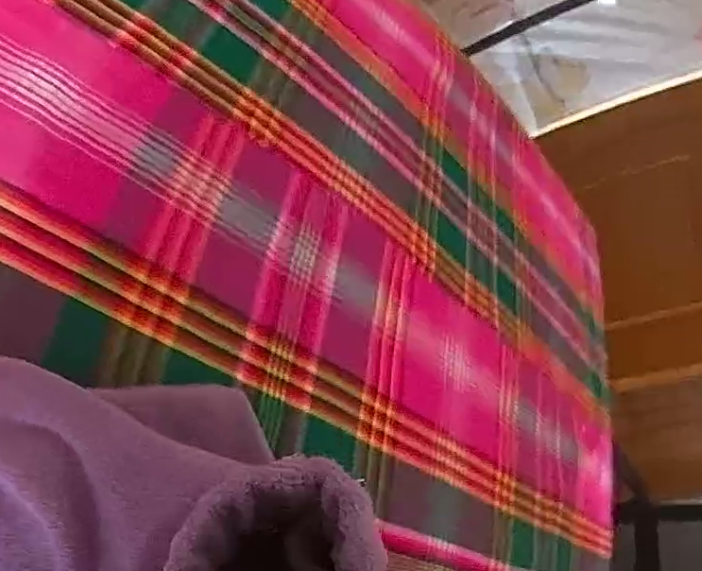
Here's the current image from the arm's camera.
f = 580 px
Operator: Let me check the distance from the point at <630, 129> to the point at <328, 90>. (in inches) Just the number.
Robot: 57.6
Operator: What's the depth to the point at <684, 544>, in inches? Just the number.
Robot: 39.4
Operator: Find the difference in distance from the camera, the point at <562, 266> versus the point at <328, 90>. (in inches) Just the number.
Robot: 9.5
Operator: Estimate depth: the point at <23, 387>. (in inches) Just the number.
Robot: 6.3
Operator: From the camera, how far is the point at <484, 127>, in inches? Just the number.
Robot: 22.7
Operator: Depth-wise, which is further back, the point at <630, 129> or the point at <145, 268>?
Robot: point at <630, 129>
